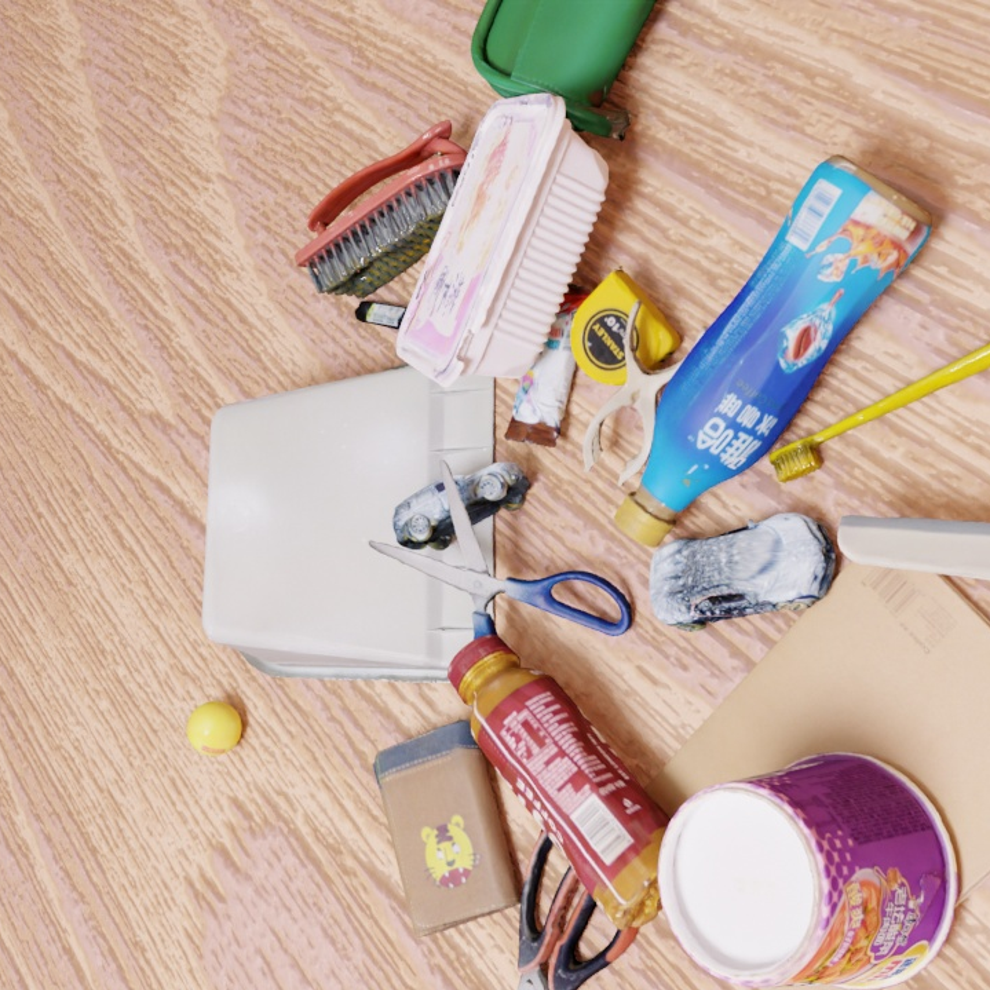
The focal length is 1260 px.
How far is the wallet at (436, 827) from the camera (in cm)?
78.0
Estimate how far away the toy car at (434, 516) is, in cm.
78.4
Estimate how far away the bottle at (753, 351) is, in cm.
65.2
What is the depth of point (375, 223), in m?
0.84
